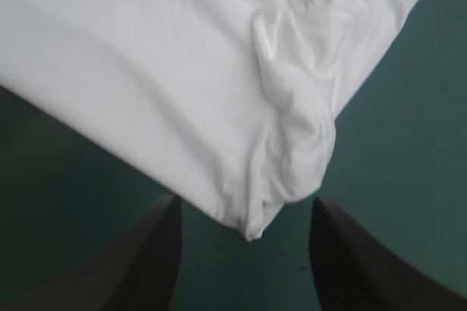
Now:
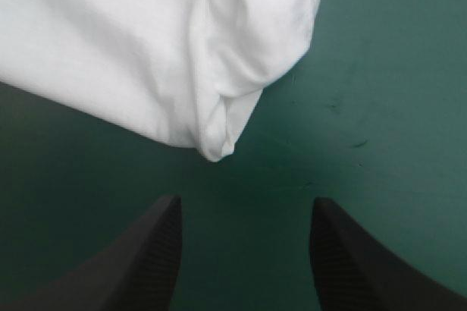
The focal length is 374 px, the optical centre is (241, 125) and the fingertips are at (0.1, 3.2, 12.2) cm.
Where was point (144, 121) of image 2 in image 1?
[209, 205]
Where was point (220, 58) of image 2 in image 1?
[267, 179]
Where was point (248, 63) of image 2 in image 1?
[284, 188]
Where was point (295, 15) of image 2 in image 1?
[316, 168]
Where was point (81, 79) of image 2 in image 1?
[176, 171]
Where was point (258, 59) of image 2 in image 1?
[291, 187]
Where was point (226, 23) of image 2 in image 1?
[274, 161]
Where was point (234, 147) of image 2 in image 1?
[261, 235]
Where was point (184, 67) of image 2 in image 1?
[243, 179]
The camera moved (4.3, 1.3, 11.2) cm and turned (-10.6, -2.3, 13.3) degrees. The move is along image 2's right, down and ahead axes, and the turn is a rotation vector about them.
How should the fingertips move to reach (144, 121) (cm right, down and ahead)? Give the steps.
Match in image 1: (209, 205)
Lens distortion: small
Without the rotation = (209, 205) rotated by (10.6, 2.3, -13.3) degrees = (235, 138)
Parallax in x = 235 - 144 = 91 px
Pixels from centre = 235 - 241 = -6 px
Depth = (focal length * move right - pixels from centre * move ahead) / parallax = (374 * 4.3 - (-6) * 11.2) / 91 = (1608.2 - (-67.2)) / 91 = 1675.4 / 91 = 18.4 cm
Right of the camera = (x - centre x) * depth / focal length = (144 - 241) * 18.4 / 374 = -4.8 cm
Down from the camera = (y - centre y) * depth / focal length = (121 - 125) * 18.4 / 374 = -0.2 cm
From the fingertips = (right, down, depth) - fingertips = (-4.8, -0.2, 18.4) - (0.1, 3.2, 12.2) = (-4.9, -3.4, 6.2) cm
Between the fingers? no
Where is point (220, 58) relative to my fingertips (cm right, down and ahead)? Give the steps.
Match in image 1: (267, 179)
Lens distortion: small
Without the rotation = (267, 179) rotated by (10.6, 2.3, -13.3) degrees = (285, 101)
Parallax in x = 285 - 220 = 65 px
Pixels from centre = 285 - 241 = 44 px
Depth = (focal length * move right - pixels from centre * move ahead) / parallax = (374 * 4.3 - 44 * 11.2) / 65 = (1608.2 - 492.8) / 65 = 1115.4 / 65 = 17.2 cm
Right of the camera = (x - centre x) * depth / focal length = (220 - 241) * 17.2 / 374 = -1.0 cm
Down from the camera = (y - centre y) * depth / focal length = (58 - 125) * 17.2 / 374 = -3.1 cm
From the fingertips = (right, down, depth) - fingertips = (-1.0, -3.1, 17.2) - (0.1, 3.2, 12.2) = (-1.1, -6.3, 5.0) cm
Between the fingers? no
